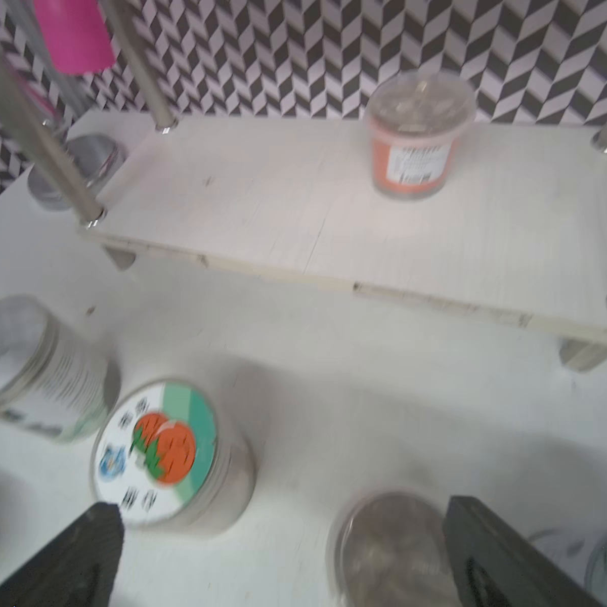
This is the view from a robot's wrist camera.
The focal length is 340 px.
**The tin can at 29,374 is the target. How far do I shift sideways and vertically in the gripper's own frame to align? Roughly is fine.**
left by 0.17 m, down by 0.05 m

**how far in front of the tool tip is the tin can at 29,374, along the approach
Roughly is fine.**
approx. 0.13 m

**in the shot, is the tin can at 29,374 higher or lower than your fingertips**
higher

